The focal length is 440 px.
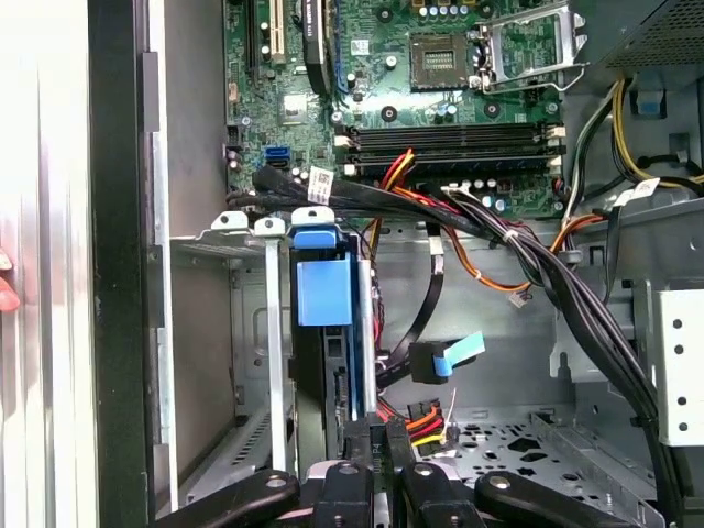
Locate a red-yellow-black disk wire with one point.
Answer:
(422, 420)

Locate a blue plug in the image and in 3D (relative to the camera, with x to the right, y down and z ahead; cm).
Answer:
[452, 354], at (3.6, 3.0, 15.3)

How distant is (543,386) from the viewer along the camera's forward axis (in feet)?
1.072

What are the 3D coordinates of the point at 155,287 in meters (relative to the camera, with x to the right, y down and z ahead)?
(-0.074, 0.007, 0.166)

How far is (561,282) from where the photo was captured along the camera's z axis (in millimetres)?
230

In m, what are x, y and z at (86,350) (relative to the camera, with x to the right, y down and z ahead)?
(-0.204, 0.063, 0.334)

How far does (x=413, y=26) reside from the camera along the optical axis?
317 millimetres

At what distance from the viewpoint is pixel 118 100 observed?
0.163 m

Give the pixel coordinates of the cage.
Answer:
(253, 329)

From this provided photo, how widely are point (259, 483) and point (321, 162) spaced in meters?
0.249

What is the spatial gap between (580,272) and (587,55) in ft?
0.471

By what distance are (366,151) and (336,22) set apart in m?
0.094

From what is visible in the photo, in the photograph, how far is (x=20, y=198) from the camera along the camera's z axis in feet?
1.113

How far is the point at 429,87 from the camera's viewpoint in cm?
31.4

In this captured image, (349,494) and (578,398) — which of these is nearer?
(349,494)

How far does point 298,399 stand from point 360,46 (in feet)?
0.848

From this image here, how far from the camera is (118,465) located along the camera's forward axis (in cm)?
15.8

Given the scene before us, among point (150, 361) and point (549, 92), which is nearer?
point (150, 361)

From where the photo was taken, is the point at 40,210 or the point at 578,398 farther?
the point at 40,210

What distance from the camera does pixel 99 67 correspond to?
0.535 ft
